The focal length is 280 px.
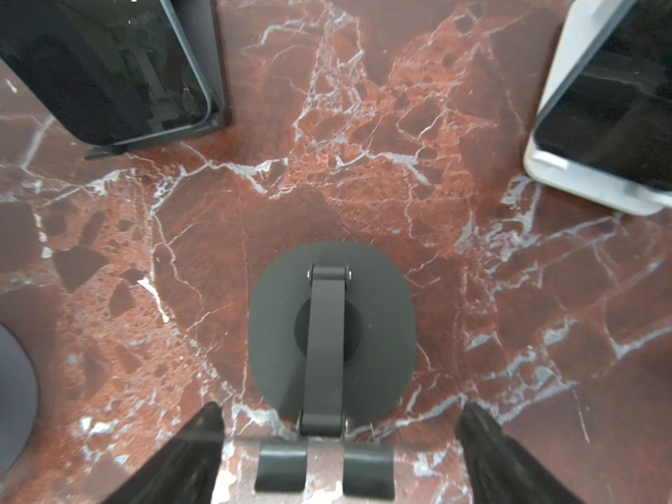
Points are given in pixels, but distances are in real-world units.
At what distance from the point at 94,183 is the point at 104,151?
0.03 m

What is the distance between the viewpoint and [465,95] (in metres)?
0.16

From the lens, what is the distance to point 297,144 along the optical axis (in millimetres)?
162

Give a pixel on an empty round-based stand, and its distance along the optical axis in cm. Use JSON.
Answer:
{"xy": [331, 332], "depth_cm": 12.2}

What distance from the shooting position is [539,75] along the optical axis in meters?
0.16

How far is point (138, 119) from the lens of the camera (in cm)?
14.0

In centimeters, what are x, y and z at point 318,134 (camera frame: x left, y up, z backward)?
(1.0, 6.3, -16.2)

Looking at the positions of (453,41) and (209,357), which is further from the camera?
(453,41)

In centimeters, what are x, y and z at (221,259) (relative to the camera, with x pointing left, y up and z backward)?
(6.1, -0.4, -15.1)

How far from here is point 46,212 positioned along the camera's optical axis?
0.16 meters

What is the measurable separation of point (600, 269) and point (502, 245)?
0.153 feet

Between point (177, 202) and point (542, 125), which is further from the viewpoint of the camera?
point (177, 202)

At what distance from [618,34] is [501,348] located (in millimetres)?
119

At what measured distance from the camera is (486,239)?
0.14 meters

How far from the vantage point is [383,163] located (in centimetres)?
15.6

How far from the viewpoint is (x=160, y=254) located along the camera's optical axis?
0.15 meters

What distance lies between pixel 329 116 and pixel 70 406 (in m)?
0.20
